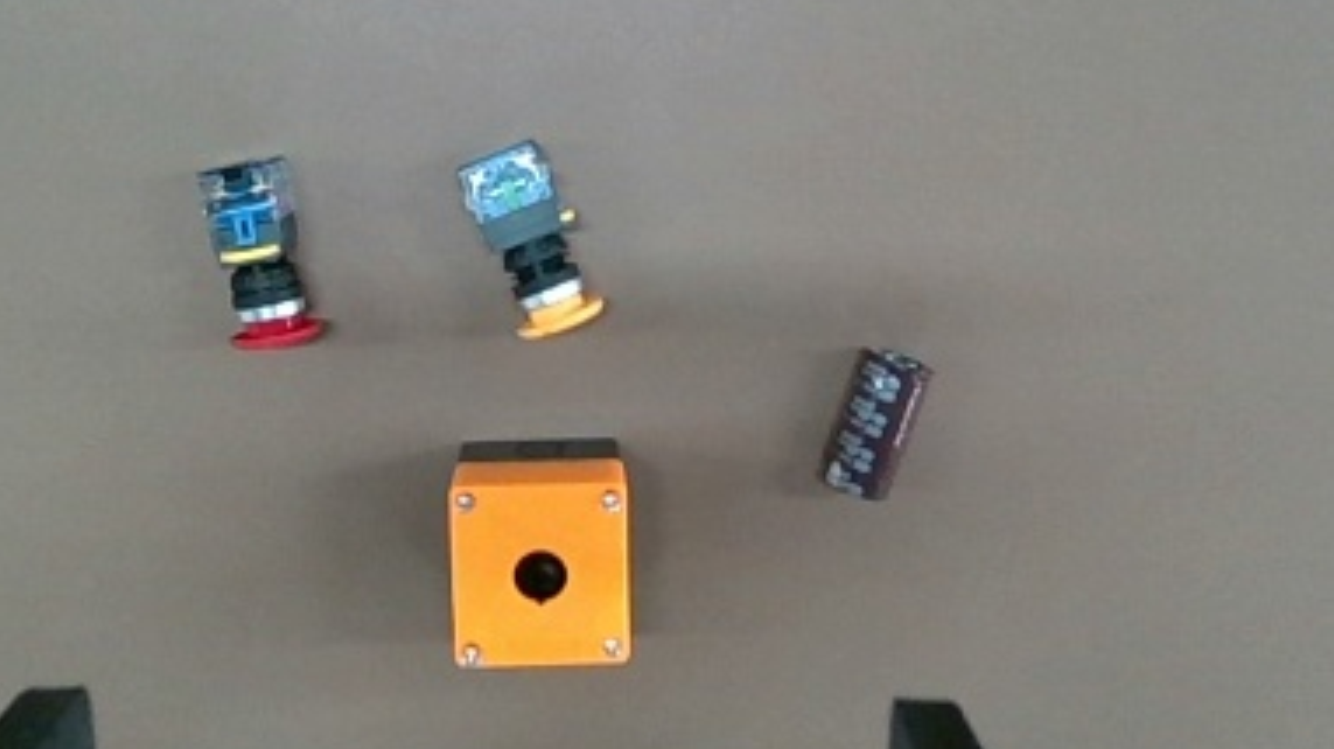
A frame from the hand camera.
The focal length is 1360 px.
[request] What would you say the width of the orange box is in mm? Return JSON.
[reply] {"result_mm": 71}
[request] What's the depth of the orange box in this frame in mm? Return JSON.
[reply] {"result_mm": 549}
